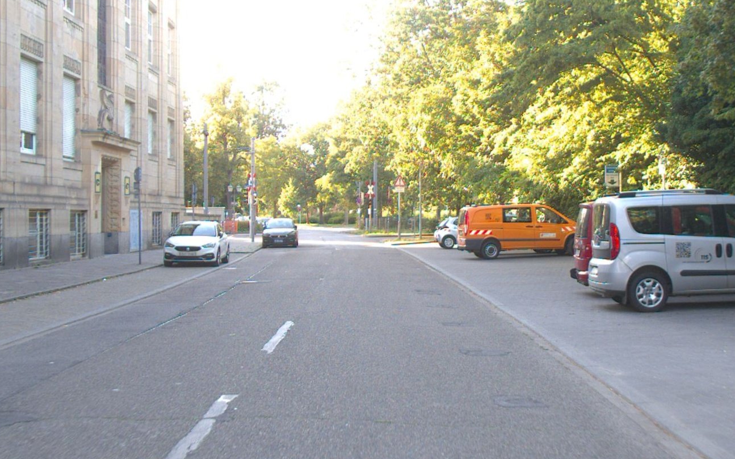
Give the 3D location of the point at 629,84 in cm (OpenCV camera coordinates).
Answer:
(795, -419, 2753)

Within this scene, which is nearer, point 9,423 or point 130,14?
point 9,423

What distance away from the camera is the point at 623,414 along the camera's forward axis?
24.0ft

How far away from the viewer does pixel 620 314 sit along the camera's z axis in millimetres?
14071

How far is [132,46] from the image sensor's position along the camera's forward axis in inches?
1472

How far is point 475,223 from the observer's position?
111 ft

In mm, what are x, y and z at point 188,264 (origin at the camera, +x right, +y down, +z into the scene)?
(-5964, 1095, 30767)

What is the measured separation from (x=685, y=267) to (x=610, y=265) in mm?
1215

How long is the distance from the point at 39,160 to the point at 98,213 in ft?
15.1

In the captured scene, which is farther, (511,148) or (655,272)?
(511,148)

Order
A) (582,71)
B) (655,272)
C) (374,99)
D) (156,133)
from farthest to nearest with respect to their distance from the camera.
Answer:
(374,99)
(156,133)
(582,71)
(655,272)

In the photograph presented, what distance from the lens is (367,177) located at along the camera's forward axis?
74661mm

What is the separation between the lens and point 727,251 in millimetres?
14662

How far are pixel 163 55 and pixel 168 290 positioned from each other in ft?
74.4

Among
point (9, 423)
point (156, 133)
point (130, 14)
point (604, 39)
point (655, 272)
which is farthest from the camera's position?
point (156, 133)

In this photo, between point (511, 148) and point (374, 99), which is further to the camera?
point (374, 99)

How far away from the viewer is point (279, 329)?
41.6 feet

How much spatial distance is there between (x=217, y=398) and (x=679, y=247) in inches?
364

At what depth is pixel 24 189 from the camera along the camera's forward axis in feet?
84.3

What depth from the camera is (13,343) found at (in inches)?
471

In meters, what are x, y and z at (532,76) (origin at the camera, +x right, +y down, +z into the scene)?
(4.84, -4.30, 26.78)

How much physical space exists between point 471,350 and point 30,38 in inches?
800

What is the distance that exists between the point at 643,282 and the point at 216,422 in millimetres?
9609
